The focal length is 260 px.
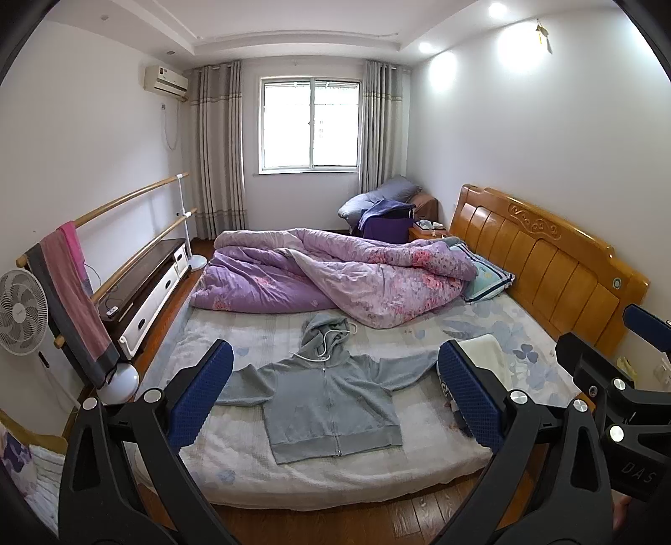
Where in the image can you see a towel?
[71,294]

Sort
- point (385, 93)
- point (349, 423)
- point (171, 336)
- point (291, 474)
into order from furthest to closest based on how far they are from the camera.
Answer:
point (385, 93)
point (171, 336)
point (349, 423)
point (291, 474)

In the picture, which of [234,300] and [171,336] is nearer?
[171,336]

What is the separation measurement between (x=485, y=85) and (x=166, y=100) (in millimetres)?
3606

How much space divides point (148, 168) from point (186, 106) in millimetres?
1365

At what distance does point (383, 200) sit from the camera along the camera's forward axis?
2857mm

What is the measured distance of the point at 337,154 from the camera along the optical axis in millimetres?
3516

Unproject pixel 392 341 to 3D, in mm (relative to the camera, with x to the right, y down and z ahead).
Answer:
(247, 320, 1092)

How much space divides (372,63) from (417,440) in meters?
4.087

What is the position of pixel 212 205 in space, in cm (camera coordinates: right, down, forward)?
(-181.4, -93.4, 334.7)

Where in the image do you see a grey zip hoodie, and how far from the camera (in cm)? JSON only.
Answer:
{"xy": [331, 403], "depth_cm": 79.9}

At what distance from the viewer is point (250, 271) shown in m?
1.441

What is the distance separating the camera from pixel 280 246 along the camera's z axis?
5.497 ft

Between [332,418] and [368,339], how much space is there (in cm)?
43.3

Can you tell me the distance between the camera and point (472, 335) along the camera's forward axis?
109.4cm

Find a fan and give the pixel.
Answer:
(21, 315)

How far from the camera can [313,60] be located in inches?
108.31

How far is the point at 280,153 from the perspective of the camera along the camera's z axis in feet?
11.174

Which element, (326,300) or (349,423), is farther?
(326,300)

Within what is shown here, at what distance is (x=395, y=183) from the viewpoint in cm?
320.8
